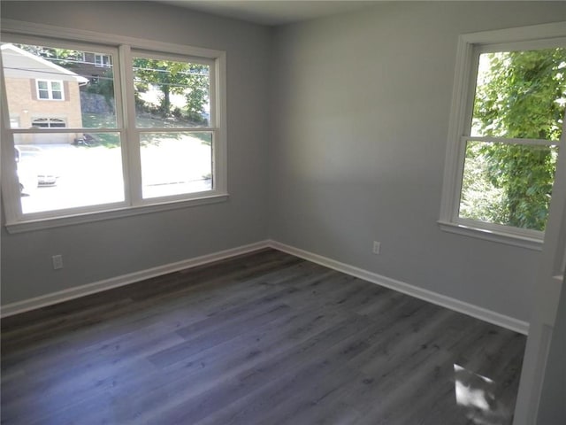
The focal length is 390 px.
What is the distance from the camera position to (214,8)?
361 cm

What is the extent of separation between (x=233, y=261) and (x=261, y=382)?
209 centimetres

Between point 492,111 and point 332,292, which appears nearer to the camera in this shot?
point 492,111

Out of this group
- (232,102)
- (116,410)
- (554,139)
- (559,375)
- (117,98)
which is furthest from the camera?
(232,102)

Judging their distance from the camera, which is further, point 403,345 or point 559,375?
point 403,345

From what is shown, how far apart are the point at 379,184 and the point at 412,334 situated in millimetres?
1410

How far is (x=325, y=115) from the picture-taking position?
4.05 m

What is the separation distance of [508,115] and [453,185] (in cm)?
65

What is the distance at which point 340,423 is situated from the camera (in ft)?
6.76

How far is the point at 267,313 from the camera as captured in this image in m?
3.21

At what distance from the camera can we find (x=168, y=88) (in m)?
3.79

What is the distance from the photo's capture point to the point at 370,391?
7.57ft

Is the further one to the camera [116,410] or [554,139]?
[554,139]

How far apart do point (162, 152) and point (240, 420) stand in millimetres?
2616

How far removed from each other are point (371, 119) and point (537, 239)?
1.69 meters

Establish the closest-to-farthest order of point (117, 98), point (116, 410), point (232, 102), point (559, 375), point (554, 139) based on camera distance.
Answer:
point (559, 375)
point (116, 410)
point (554, 139)
point (117, 98)
point (232, 102)

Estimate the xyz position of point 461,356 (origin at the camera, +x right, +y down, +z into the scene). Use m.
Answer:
(1.23, 0.99, 2.69)

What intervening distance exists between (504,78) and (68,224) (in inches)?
143

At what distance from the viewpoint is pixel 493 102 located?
2.99 meters

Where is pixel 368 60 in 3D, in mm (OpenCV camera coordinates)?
(789, -1402, 3605)

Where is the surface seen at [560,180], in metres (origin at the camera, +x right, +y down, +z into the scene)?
(0.94, -0.11, 1.33)

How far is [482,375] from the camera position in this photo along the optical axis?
248 centimetres

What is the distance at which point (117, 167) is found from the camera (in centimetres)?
353
